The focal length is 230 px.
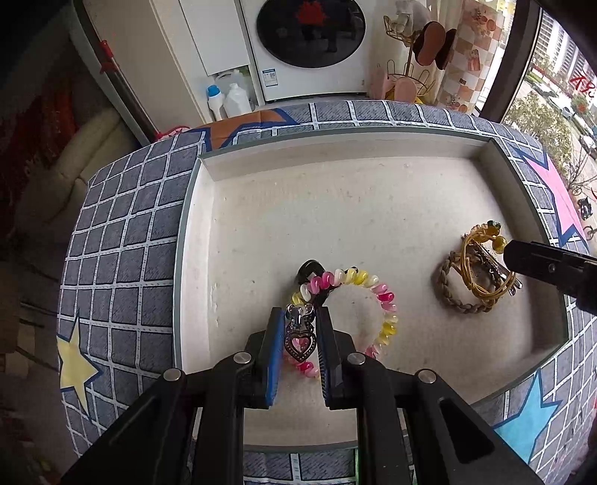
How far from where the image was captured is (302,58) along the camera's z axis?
2.698ft

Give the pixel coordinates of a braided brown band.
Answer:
(453, 299)

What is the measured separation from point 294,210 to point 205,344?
119 millimetres

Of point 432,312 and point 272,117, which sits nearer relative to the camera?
point 432,312

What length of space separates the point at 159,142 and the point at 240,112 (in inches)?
35.62

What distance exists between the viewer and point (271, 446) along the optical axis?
0.092 meters

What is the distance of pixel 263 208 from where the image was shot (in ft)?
0.590

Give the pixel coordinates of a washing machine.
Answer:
(309, 45)

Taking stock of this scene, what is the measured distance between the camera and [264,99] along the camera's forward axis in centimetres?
108.6

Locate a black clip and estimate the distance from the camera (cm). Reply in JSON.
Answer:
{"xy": [309, 269], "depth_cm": 15.3}

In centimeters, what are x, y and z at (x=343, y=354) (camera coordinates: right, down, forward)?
(1.7, 4.0, 8.5)

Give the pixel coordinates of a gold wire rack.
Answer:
(410, 75)

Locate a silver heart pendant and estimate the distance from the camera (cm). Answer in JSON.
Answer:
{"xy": [300, 338], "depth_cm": 12.5}

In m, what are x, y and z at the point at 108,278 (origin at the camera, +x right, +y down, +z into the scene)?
(-0.202, 0.024, 0.177)

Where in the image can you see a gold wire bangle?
(481, 269)

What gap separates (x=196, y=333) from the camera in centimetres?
13.6

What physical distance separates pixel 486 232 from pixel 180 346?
21.8 cm

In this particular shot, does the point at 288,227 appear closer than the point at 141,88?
Yes

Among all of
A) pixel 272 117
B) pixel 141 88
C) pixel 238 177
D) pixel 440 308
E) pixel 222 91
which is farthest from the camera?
pixel 222 91

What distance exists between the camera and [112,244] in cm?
19.1

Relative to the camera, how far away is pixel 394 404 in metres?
0.055

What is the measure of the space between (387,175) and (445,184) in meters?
0.057

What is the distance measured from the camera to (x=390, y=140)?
171 mm
